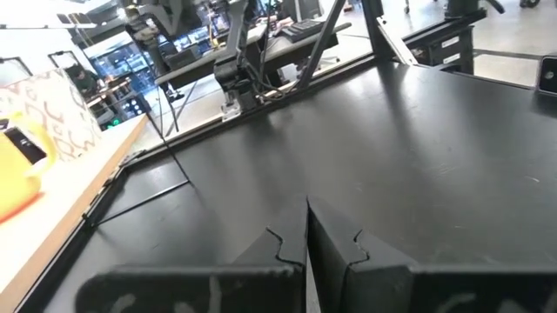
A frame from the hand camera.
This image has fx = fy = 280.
From the lens, point (231, 59) is about 69.0 cm away.
From the lens, point (3, 222) is about 25.0 cm away.
From the lens, point (150, 22) is about 47.8 cm away.
From the lens, point (345, 183) is about 34.5 cm away.
From the lens, point (251, 169) is about 48.0 cm away.
From the lens, point (201, 55) is about 112.1 cm away.
Measured from the camera, point (217, 196) is 44.4 cm away.
The straight-line distance between point (251, 169) and point (150, 22) is 30.6 cm.
